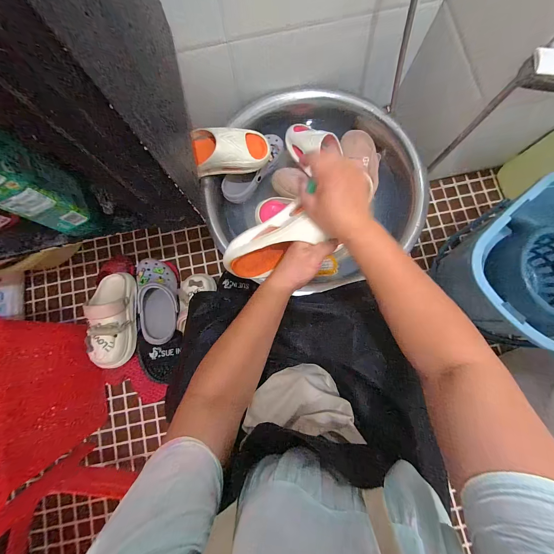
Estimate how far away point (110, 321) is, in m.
0.607
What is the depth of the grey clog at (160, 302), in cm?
67.9
